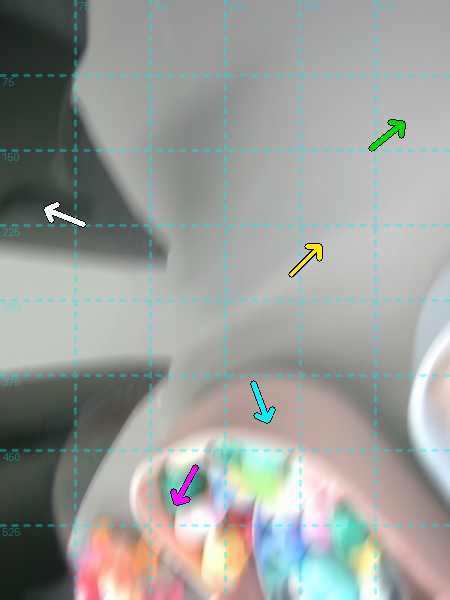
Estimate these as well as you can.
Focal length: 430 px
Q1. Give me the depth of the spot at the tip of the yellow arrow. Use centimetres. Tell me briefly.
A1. It's roughly 14.1 cm from the lens.

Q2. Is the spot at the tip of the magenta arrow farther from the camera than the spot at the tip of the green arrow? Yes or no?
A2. Yes

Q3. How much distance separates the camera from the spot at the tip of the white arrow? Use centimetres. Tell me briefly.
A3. Looks like 7.6 cm.

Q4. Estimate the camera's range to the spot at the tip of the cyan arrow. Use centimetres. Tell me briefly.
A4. Depth: 13.4 cm.

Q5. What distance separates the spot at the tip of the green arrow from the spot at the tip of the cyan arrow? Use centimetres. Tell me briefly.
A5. Looks like 9.3 cm.

